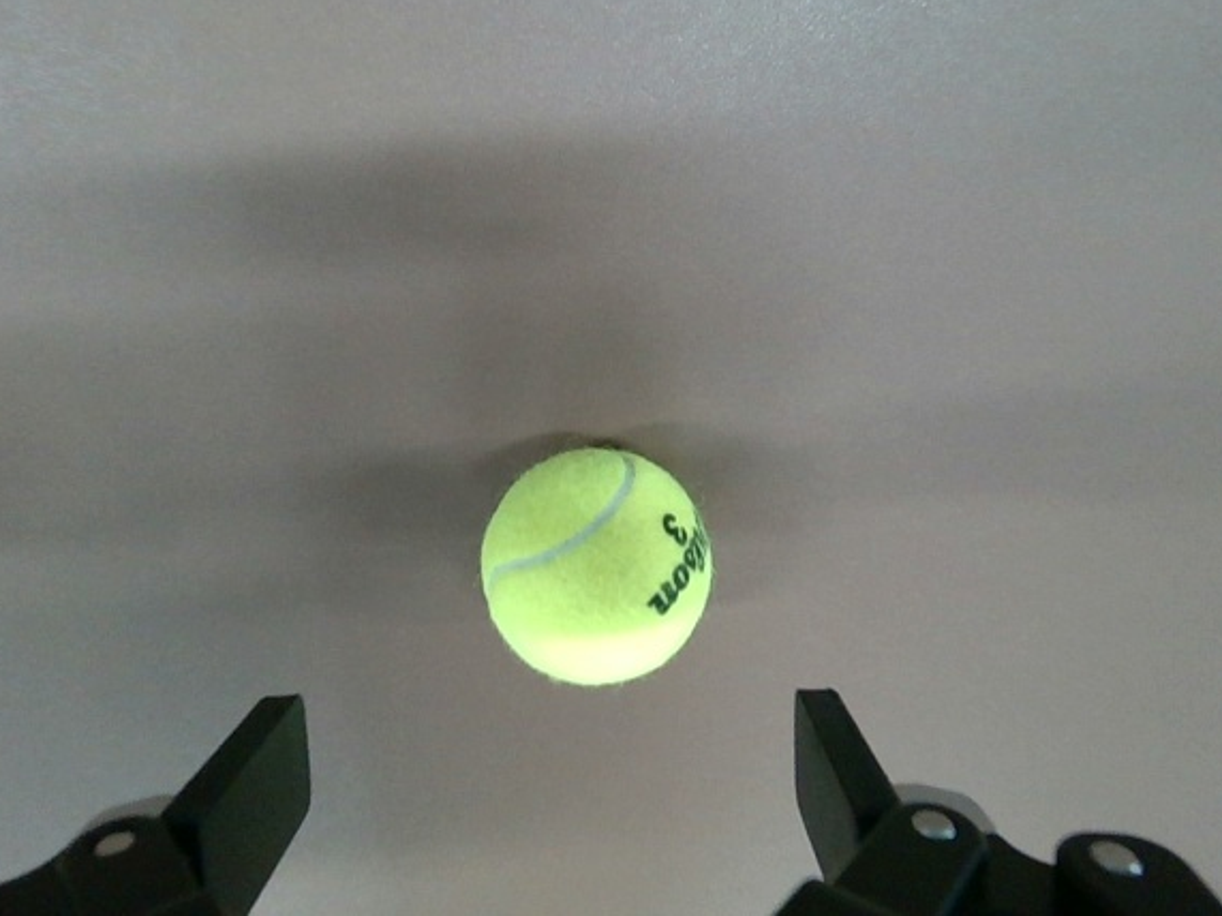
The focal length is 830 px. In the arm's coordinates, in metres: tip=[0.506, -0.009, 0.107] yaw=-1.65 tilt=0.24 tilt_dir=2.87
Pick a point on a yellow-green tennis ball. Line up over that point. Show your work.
Yellow-green tennis ball: at (598, 568)
Where the gripper would land: (574, 548)
Gap right in the image: about 0.006 m
Gap up in the image: about -0.005 m
Image right, in the arm's axes = (cos(yaw), sin(yaw)) = (cos(-1.65), sin(-1.65)) = (-0.079, -0.997)
Image up, in the arm's axes = (-sin(yaw), cos(yaw)) = (0.997, -0.079)
Move = gap right * image right + gap up * image up = 0.006 * (-0.079, -0.997) + (-0.005) * (0.997, -0.079) = (-0.005, -0.006) m
Goal = tip + move = (0.506, -0.009) + (-0.005, -0.006) = (0.501, -0.015) m
Distance to move = sqrt((-0.005)^2 + (-0.006)^2) = 0.008 m
Lined up before moving (within 0.02 m)? 0.008 < 0.02, so yes
